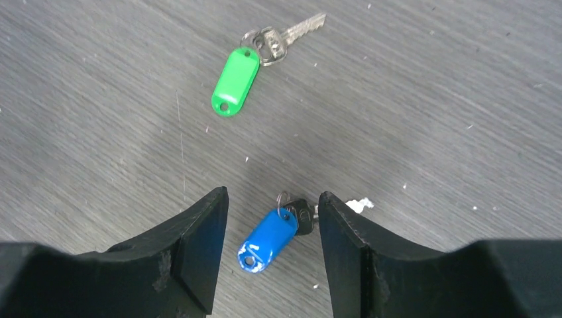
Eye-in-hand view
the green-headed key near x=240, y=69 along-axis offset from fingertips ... 9.0 cm.
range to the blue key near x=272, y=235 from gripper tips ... 3.8 cm.
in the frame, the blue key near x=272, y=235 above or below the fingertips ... Below.
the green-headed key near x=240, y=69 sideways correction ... Left by 2.1 cm.
